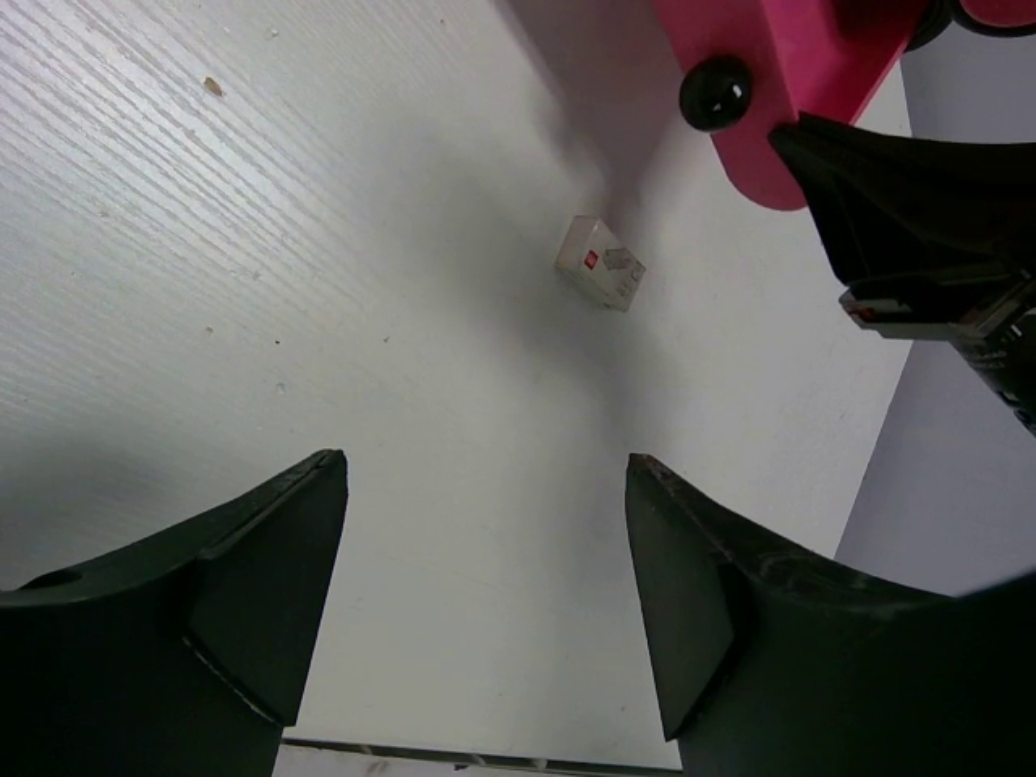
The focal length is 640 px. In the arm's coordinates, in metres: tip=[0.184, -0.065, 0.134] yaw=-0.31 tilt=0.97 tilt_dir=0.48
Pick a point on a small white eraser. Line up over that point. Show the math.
Small white eraser: at (594, 259)
Going straight down, the gripper lands at: (249, 379)
Gap right in the picture: about 0.179 m
Gap up in the picture: about 0.037 m
Picture right, in the arm's axes = (cos(yaw), sin(yaw)) = (cos(-0.31), sin(-0.31)) = (0.952, -0.305)
Picture up, in the arm's axes = (-sin(yaw), cos(yaw)) = (0.305, 0.952)
Move = gap right * picture right + gap up * picture up = 0.179 * (0.952, -0.305) + 0.037 * (0.305, 0.952) = (0.182, -0.019) m
New position = tip + move = (0.184, -0.065) + (0.182, -0.019) = (0.366, -0.084) m
Distance to move = sqrt(0.182^2 + (-0.019)^2) = 0.183 m
Already lined up (within 0.02 m)? 0.183 >= 0.02, so no
